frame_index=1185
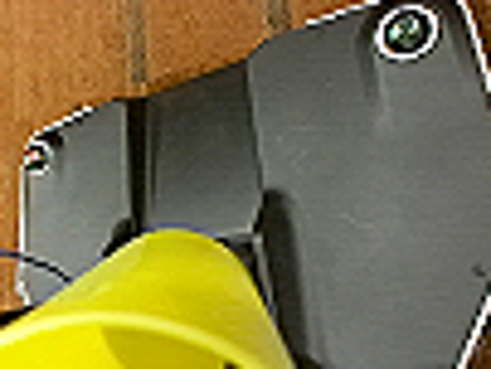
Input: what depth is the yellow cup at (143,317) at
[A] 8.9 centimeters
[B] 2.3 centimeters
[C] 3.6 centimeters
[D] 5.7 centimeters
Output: A
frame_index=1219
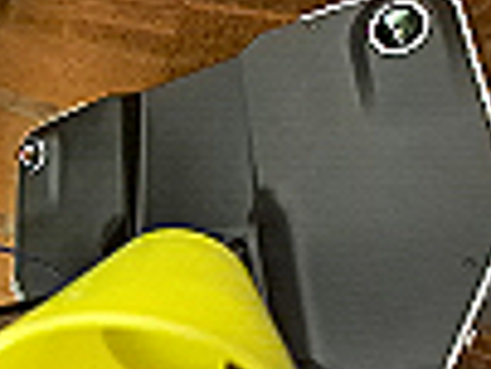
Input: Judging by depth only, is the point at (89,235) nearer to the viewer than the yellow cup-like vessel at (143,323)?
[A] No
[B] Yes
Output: A
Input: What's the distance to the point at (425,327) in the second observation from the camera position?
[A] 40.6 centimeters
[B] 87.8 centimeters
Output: A
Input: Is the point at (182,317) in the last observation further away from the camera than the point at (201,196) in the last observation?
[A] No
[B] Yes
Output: A
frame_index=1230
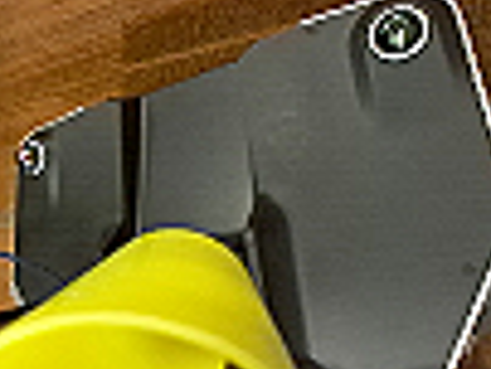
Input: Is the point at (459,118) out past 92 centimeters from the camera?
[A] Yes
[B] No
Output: B
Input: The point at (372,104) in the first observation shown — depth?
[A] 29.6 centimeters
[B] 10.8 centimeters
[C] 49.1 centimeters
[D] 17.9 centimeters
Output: C
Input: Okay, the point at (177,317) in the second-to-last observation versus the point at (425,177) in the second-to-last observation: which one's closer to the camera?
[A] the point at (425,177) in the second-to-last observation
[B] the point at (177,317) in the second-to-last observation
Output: B
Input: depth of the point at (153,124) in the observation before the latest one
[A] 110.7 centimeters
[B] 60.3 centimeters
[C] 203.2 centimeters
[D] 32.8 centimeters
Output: B
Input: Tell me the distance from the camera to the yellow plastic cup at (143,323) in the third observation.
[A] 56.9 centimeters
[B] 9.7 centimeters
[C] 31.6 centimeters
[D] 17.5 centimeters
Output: B
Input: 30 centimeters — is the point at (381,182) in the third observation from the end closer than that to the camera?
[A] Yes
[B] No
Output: B
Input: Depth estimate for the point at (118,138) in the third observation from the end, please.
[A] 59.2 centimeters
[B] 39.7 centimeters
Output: A
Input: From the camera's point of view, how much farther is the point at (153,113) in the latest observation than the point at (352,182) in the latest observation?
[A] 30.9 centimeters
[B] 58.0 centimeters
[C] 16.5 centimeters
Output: C
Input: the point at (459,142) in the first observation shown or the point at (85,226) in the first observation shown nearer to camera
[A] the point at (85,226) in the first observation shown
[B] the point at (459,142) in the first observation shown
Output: B
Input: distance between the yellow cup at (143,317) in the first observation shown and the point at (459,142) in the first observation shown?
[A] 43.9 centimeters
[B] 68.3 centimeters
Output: A
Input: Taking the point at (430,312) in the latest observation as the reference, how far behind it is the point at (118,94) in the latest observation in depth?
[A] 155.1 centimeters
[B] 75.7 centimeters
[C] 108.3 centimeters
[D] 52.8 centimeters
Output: D
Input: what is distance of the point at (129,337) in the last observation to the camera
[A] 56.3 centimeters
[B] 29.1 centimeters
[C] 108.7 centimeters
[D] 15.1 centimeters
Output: D
